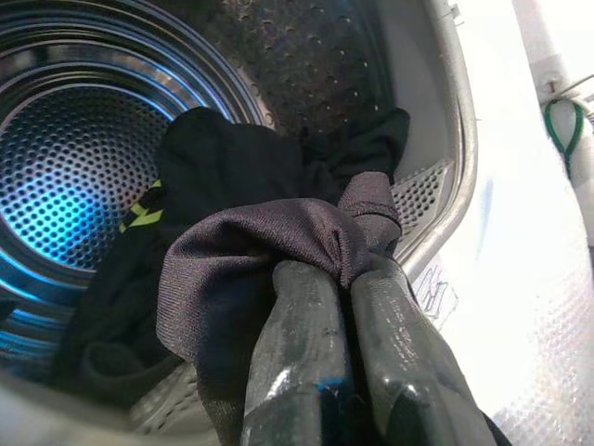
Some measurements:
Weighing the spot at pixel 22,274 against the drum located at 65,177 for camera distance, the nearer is the spot at pixel 22,274.
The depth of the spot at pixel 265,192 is 31.1 centimetres.
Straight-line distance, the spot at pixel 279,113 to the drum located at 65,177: 38.0 centimetres.
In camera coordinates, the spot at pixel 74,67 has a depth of 60.8 centimetres.
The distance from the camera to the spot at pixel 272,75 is 63.9 centimetres.
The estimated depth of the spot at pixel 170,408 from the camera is 18.1 centimetres.
